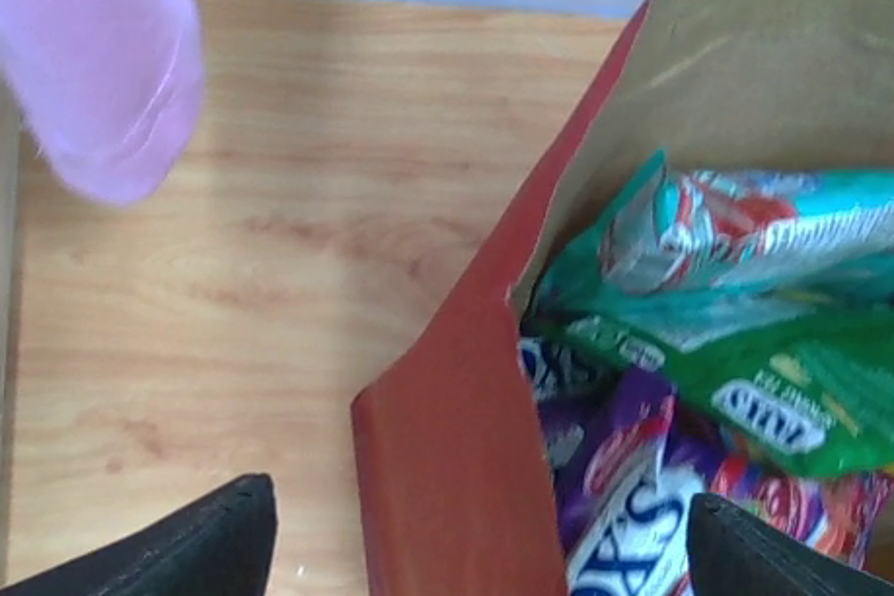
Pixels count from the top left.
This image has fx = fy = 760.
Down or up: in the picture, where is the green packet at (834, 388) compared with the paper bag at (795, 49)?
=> down
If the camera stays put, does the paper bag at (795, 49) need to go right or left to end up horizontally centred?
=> left
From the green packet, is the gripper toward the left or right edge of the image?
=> left
